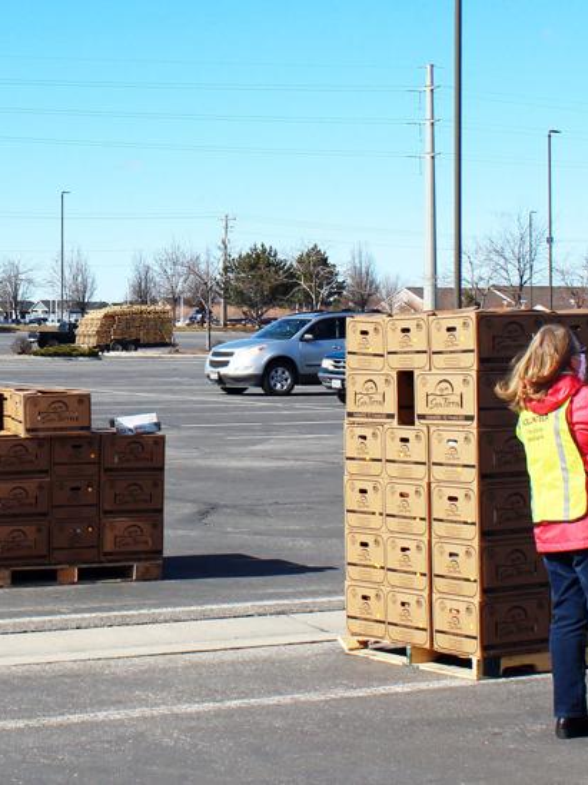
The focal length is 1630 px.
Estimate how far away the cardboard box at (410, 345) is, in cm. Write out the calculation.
Opposite edges: (408, 314), (408, 370)
True span ≈ 30.5 cm
Apparent span = 370 - 314 = 56 px
Distance = focal length · true span / apparent span = 1630 · 30.5 / 56 = 887.8 cm
